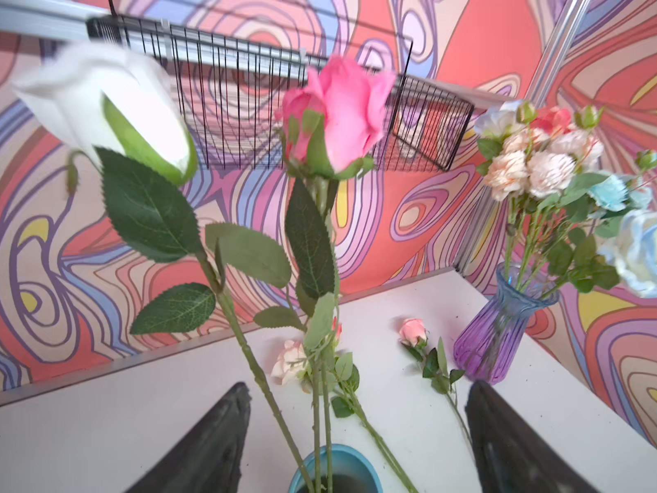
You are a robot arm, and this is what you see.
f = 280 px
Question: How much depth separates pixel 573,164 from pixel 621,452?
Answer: 7.9 cm

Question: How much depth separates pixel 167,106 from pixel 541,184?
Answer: 25.0 cm

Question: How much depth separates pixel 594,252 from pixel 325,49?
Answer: 11.4 cm

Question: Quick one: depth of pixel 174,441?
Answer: 41.9 cm

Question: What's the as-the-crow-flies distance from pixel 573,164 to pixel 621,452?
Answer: 49.1 cm

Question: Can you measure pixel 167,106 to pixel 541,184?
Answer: 45.8 cm

